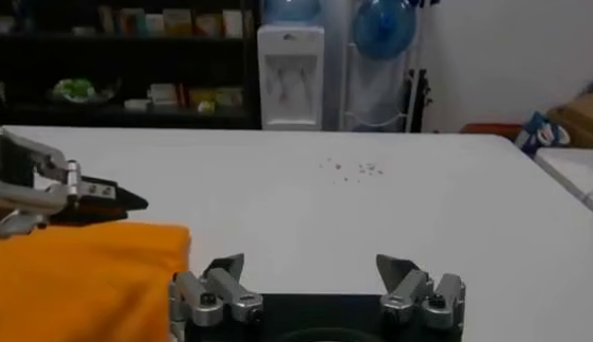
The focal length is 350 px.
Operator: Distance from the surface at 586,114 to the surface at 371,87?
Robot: 97.7 cm.
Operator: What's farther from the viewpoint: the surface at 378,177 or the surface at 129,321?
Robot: The surface at 378,177.
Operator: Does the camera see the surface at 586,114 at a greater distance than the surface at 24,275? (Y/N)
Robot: Y.
